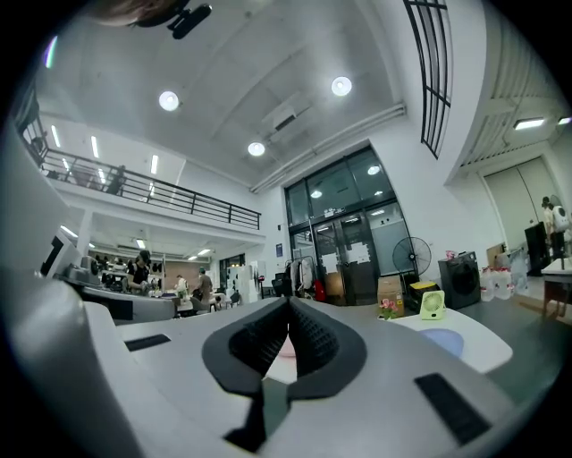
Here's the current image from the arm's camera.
In terms of depth, which comes first from the camera: point (271,120) or point (180,256)?
point (271,120)
In terms of depth, which comes first from the camera: point (346,216) or point (382,211)?
point (382,211)
What is the distance between the camera and point (398,131)?
roughly 293 cm
Taking depth into account, what's the distance between point (180,256) and point (398,131)?
roughly 1109 cm
Looking at this photo, what's the depth of point (300,243)?
roughly 503 cm
Where along the depth axis is point (180,235), counting from the camera?
roughly 370 cm
Work out how far point (180,235) is from point (346,216).
roughly 531 cm
